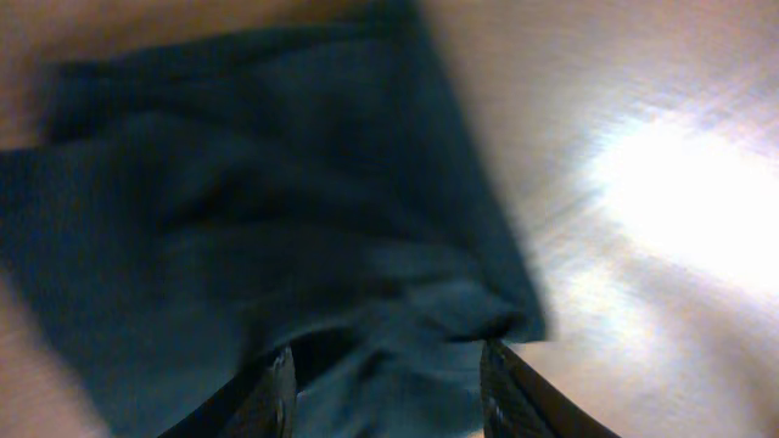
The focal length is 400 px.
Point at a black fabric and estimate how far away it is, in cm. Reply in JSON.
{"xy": [250, 211], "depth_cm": 16.3}
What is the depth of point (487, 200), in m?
0.18
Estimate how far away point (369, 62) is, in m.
0.16
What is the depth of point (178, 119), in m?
0.15
